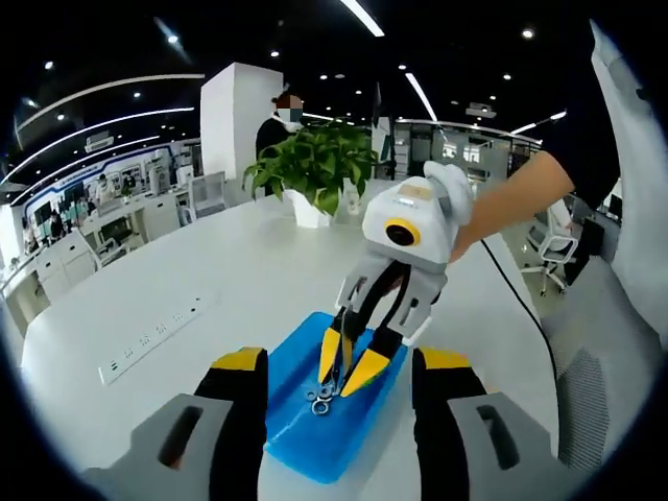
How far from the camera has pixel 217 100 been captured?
2.30m

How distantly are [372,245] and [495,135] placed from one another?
6.41m

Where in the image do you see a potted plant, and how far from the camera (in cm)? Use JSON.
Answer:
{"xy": [313, 167], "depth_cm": 54.2}

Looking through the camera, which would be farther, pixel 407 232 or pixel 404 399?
pixel 404 399

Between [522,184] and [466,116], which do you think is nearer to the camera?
[522,184]

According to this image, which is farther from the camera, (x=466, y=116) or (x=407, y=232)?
(x=466, y=116)

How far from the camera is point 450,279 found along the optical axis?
0.41 meters

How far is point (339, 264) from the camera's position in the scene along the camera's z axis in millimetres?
477

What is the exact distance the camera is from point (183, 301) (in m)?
0.35

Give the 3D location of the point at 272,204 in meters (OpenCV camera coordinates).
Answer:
(-0.320, -0.237, 1.032)

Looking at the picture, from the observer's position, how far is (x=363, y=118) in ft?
15.18

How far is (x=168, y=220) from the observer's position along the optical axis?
188.6 centimetres

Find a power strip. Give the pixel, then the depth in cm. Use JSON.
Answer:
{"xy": [158, 338], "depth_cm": 25.4}

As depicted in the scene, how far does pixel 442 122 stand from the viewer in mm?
4575

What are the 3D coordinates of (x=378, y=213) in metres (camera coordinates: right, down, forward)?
(0.029, -0.028, 0.155)

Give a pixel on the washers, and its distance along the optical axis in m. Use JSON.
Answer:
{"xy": [318, 398], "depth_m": 0.200}

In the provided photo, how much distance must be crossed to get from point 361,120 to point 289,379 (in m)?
5.63

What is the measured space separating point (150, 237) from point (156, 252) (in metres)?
1.85

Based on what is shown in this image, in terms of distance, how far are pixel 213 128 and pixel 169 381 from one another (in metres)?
3.50

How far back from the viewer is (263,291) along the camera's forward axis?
0.39m
